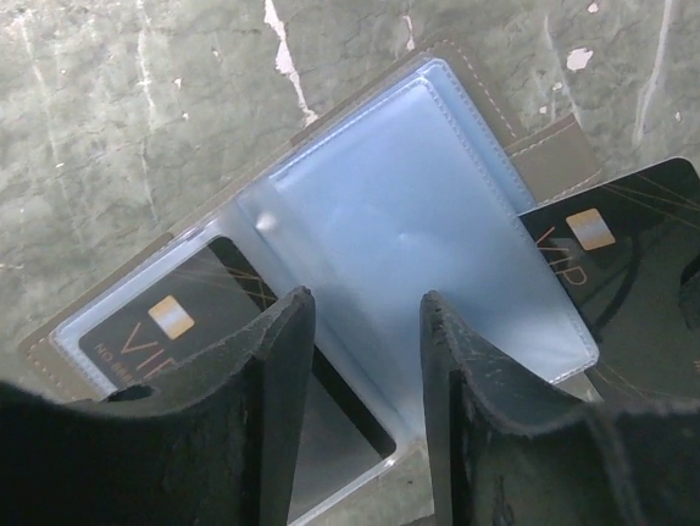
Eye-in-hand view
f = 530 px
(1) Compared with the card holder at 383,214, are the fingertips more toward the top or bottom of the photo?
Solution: The fingertips are closer to the bottom edge than the card holder at 383,214.
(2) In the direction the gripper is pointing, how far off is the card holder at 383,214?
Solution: 18 mm more.
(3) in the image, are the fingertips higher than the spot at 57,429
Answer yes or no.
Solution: Yes.
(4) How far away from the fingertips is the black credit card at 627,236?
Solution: The black credit card at 627,236 is 70 mm away.
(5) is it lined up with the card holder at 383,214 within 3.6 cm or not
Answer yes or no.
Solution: yes
